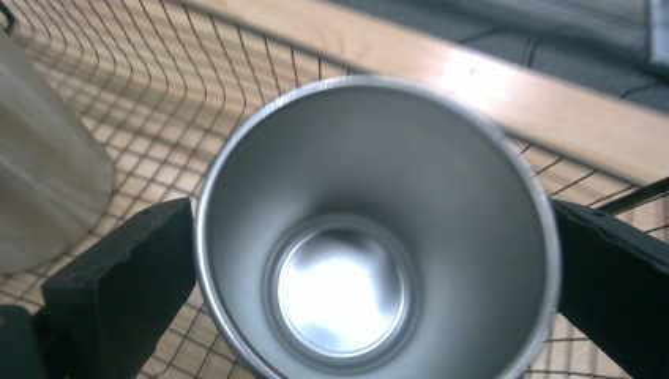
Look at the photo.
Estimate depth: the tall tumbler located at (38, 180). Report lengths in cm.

13.7

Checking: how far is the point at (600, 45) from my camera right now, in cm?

124.8

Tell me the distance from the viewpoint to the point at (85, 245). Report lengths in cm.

17.3

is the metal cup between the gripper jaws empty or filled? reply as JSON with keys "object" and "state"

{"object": "metal cup", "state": "empty"}

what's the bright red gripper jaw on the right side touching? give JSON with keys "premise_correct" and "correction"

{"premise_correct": false, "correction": "the jaw on the right is black, not red"}

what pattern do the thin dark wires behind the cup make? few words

a grid mesh

